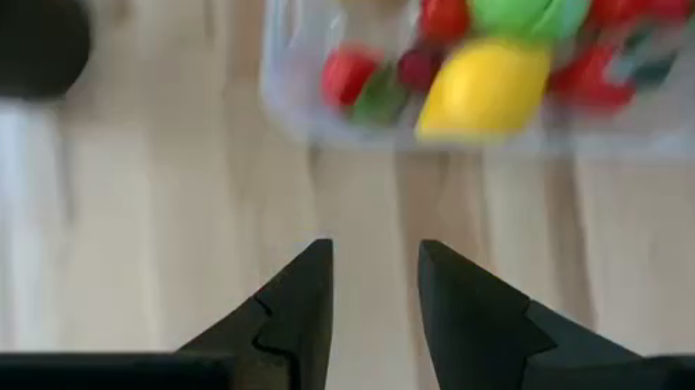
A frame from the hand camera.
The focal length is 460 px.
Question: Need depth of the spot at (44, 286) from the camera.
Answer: 25.3cm

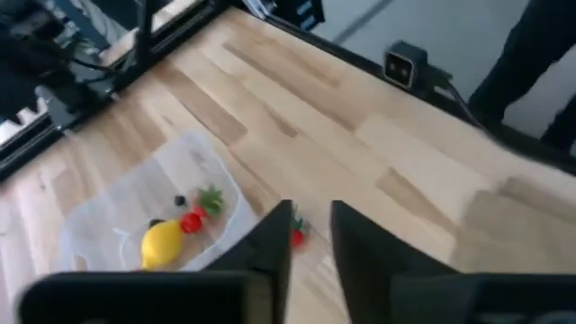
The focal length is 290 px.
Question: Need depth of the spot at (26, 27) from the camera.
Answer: 31.2cm

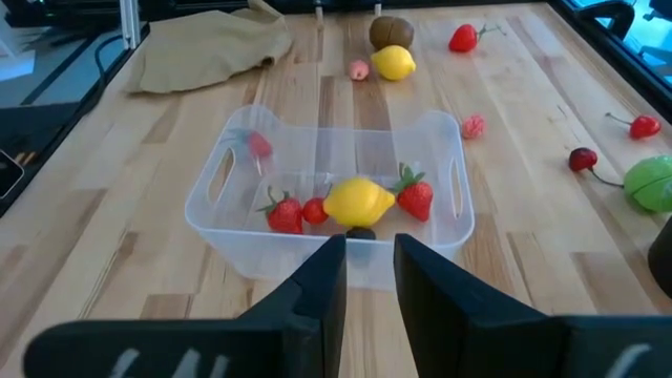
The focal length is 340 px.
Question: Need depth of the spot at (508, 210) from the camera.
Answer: 32.6cm

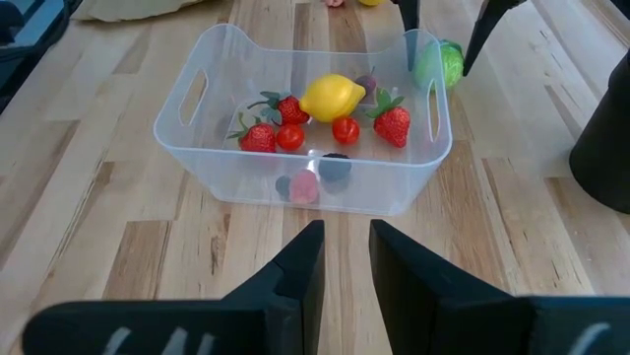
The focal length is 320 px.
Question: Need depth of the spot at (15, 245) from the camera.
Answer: 25.7cm

